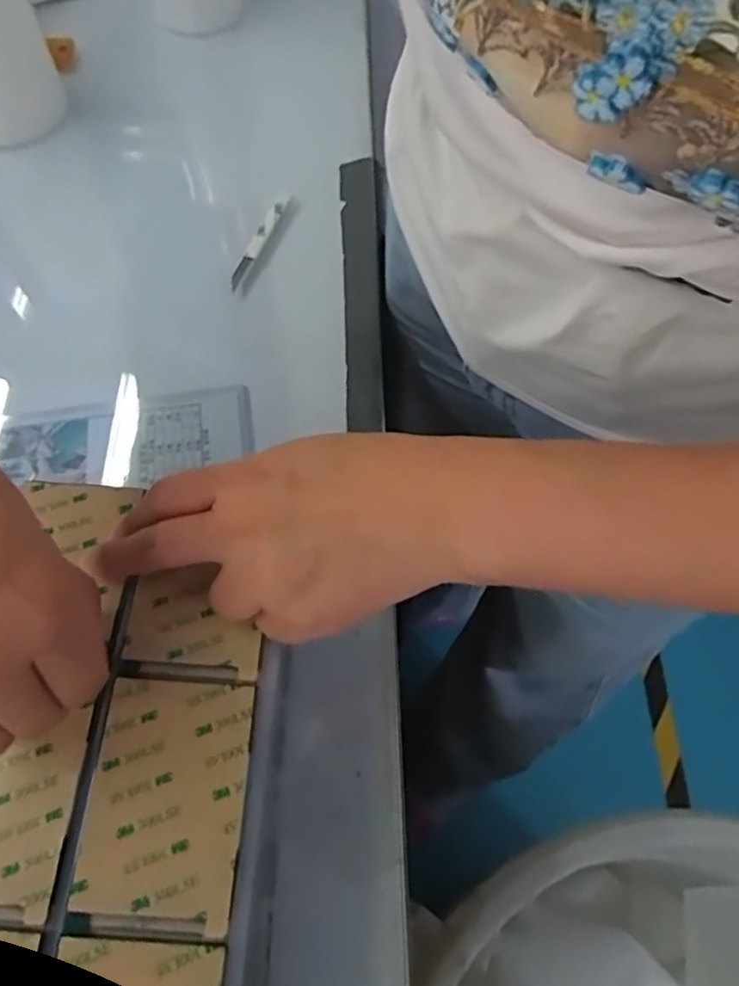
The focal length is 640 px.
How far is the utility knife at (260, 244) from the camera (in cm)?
50.6
